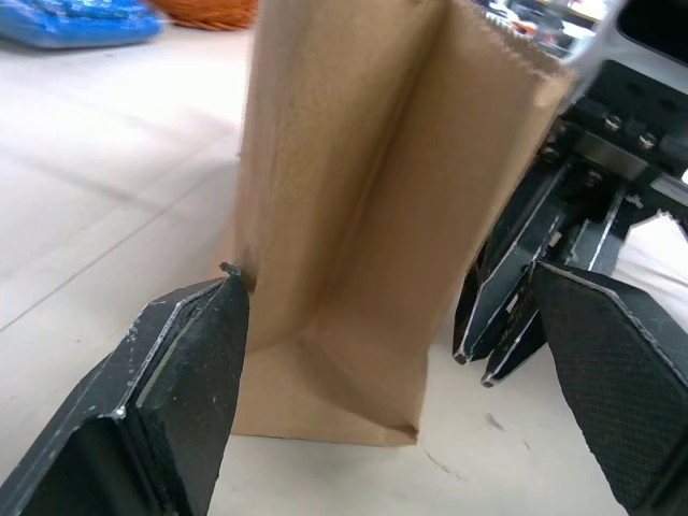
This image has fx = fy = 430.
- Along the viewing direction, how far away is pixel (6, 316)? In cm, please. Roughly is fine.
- ~17 centimeters
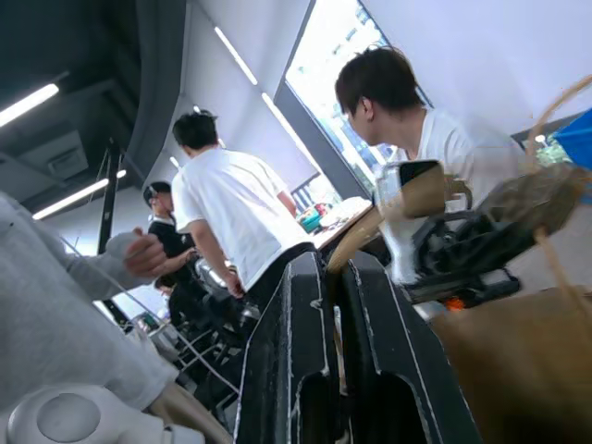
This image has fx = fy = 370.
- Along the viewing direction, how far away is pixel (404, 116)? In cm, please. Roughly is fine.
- ~92 centimeters
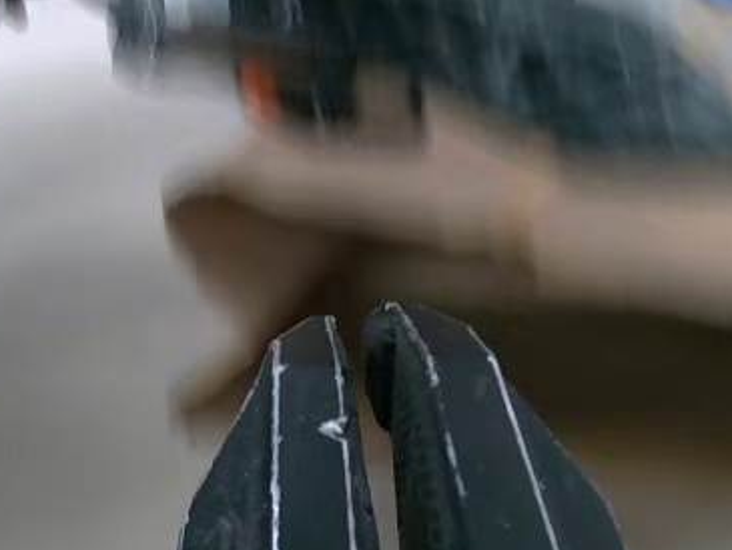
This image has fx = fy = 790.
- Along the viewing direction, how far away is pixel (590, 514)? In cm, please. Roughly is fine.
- ~7 centimeters
